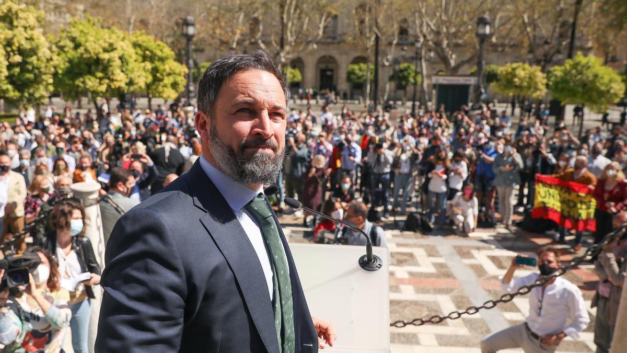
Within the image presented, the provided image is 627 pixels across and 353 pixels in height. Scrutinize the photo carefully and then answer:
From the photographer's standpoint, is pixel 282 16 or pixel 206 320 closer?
pixel 206 320

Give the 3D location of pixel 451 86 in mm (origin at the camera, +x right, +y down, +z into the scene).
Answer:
(6945, -4533, 24578)

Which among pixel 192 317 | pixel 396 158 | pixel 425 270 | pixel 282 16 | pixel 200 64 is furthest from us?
pixel 200 64

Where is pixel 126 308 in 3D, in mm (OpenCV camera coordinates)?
(-448, 316, 1169)

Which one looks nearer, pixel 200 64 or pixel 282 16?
pixel 282 16

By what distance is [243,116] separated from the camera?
4.75 ft

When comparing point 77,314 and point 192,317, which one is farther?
point 77,314

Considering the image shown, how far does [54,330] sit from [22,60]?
50.7ft

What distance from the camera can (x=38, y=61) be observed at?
16125 mm

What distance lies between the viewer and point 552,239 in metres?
8.53

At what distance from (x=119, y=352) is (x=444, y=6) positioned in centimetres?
3122

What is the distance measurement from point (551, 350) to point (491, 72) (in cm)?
4103

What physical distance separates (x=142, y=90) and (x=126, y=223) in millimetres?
22049

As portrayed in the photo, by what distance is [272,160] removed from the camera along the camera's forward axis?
1.51m

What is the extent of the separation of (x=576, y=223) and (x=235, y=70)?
25.9ft

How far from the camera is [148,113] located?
1584 cm

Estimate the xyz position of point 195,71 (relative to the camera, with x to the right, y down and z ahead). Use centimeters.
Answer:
(-945, -839, 3891)

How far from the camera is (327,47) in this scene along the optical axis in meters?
49.8

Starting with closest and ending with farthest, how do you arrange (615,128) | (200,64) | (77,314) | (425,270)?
1. (77,314)
2. (425,270)
3. (615,128)
4. (200,64)

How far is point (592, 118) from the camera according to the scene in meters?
32.7

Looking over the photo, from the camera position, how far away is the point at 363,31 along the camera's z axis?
130ft

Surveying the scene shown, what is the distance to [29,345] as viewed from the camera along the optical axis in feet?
11.1

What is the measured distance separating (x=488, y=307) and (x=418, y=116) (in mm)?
17007
